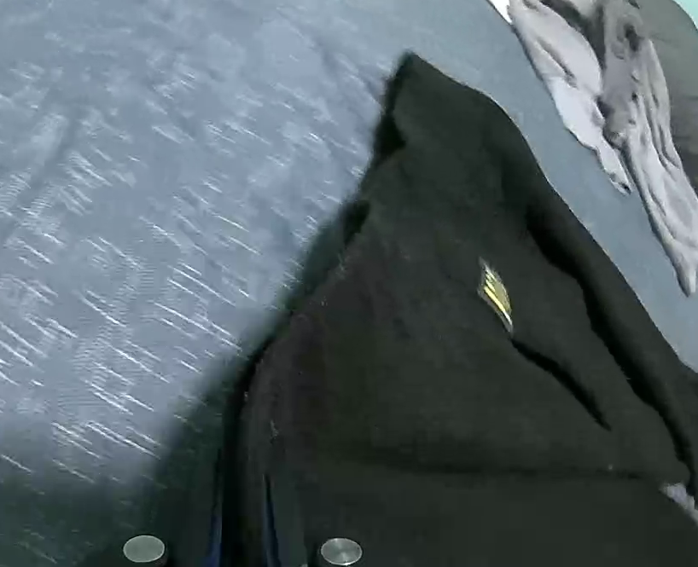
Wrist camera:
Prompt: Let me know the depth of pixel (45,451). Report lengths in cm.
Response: 13.3

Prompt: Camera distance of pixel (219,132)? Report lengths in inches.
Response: 9.0

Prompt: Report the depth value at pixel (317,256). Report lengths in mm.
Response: 231

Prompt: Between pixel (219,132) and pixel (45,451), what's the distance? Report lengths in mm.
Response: 157

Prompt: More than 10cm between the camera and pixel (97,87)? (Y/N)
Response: Y

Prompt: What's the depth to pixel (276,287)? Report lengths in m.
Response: 0.211

